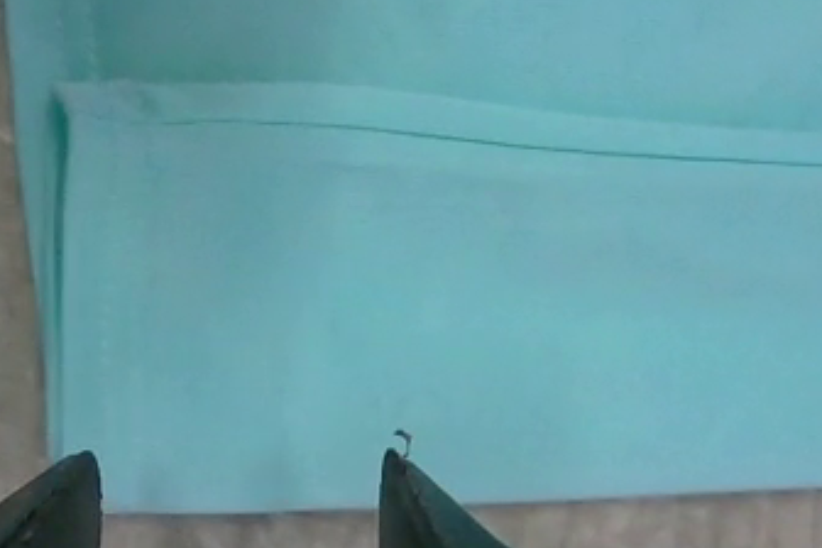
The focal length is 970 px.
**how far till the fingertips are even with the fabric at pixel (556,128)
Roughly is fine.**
9 centimetres

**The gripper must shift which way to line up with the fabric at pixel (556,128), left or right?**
right

